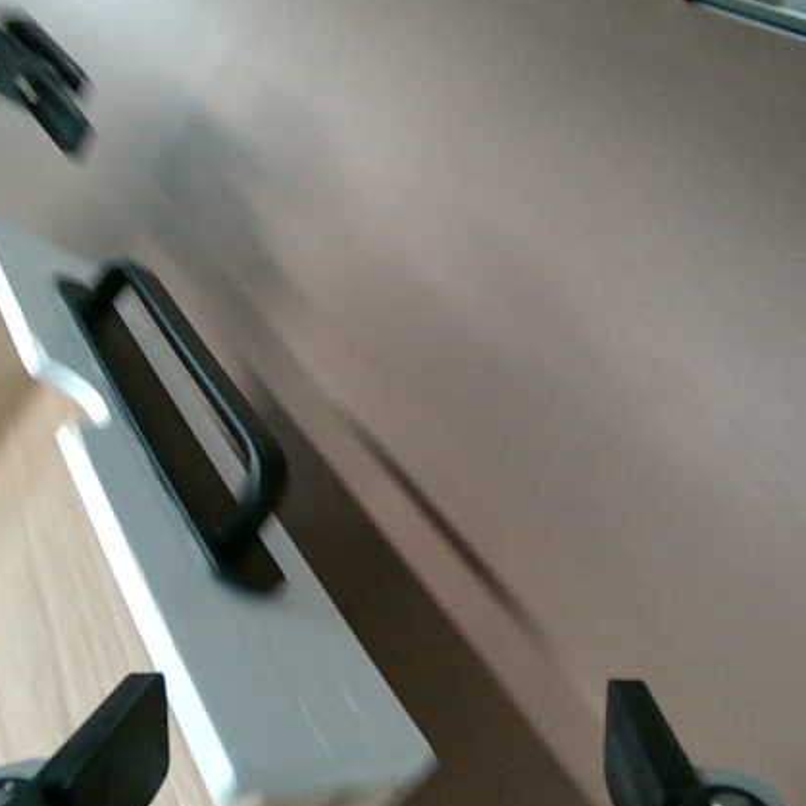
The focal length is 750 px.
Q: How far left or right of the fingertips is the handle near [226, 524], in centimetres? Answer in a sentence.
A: Measured left/right from the fingertips, the handle near [226, 524] sits 6.4 centimetres left.
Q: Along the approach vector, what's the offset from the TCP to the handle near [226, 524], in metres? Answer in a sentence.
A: The forward distance from the fingertips along the approach axis to the handle near [226, 524] is 0.102 metres.
